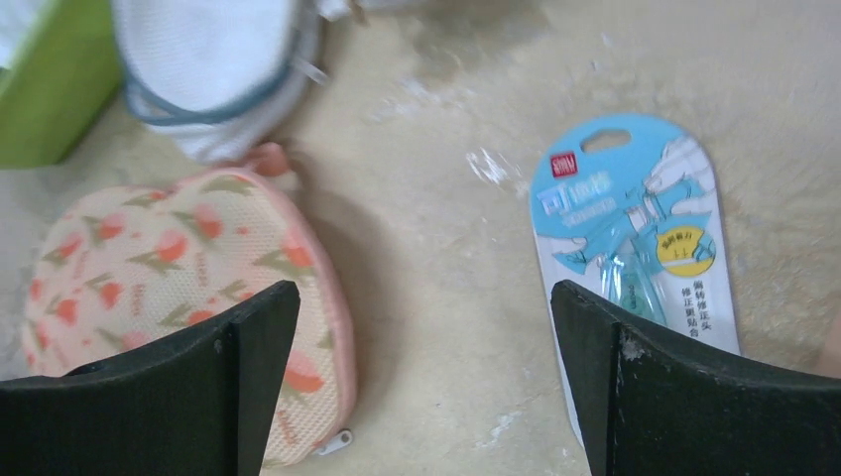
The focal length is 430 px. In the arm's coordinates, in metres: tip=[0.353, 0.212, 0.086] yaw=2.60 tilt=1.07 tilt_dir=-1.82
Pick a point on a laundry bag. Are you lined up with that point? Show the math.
Laundry bag: at (159, 255)
Going straight down, the gripper lands at: (498, 288)
Gap right in the picture ≈ -0.210 m
Gap up in the picture ≈ 0.021 m
Picture right, in the arm's axes = (cos(yaw), sin(yaw)) = (cos(2.60), sin(2.60)) = (-0.857, 0.516)
Picture up, in the arm's axes = (-sin(yaw), cos(yaw)) = (-0.516, -0.857)
Move = gap right × picture right + gap up × picture up = -0.210 × (-0.857, 0.516) + 0.021 × (-0.516, -0.857) = (0.169, -0.126) m
New position = tip + move = (0.353, 0.212) + (0.169, -0.126) = (0.522, 0.086) m
Length of the move = √(0.169² + (-0.126)²) = 0.211 m
Lined up (within 0.02 m)? 0.211 ≥ 0.02, so no
